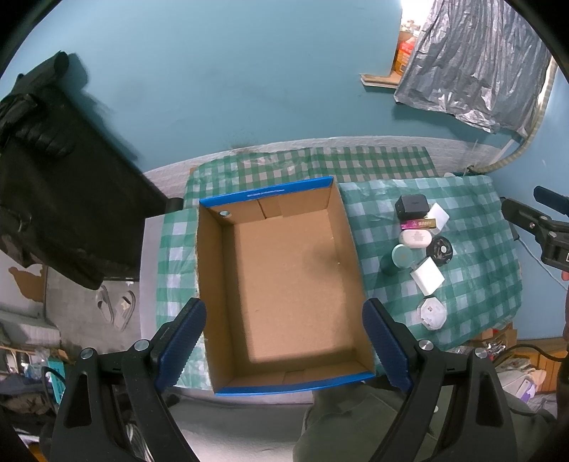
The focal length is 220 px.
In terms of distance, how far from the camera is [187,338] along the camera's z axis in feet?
0.281

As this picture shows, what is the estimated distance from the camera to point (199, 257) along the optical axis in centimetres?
31.1

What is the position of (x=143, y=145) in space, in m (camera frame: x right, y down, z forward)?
(-0.604, -0.408, 0.740)

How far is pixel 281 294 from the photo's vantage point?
1.277ft

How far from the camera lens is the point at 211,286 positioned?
0.335 metres

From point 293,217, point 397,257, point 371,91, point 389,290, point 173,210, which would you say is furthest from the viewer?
point 173,210

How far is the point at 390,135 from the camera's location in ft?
2.700

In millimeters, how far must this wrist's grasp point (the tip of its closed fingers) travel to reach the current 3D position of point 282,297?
266

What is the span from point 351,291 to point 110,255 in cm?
85.9

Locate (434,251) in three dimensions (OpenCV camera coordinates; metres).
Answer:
(0.304, 0.024, 0.361)

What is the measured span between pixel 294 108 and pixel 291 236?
54.7cm

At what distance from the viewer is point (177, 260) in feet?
1.413

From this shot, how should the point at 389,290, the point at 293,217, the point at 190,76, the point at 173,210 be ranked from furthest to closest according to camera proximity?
the point at 173,210, the point at 190,76, the point at 293,217, the point at 389,290

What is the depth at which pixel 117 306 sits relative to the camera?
1.115 meters

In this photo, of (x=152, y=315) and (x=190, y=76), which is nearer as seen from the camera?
(x=152, y=315)

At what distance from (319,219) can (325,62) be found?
1.712ft

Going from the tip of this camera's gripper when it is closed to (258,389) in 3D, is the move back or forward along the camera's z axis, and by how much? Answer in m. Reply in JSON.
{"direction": "forward", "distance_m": 0.119}

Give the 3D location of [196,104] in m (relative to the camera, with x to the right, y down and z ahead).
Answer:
(-0.303, -0.475, 0.619)

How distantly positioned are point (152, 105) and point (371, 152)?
0.909m

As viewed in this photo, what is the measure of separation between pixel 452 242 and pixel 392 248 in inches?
6.54

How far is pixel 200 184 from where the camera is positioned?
0.896 m

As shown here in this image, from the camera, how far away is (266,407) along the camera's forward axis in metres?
0.835

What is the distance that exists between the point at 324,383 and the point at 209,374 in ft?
0.509

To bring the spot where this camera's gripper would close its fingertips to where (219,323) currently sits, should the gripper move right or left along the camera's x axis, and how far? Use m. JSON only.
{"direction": "left", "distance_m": 0.103}

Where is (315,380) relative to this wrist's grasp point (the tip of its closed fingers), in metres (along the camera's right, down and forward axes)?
(0.047, 0.165, 0.128)

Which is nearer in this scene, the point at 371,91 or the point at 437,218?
the point at 437,218

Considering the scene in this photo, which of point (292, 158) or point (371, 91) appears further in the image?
point (292, 158)
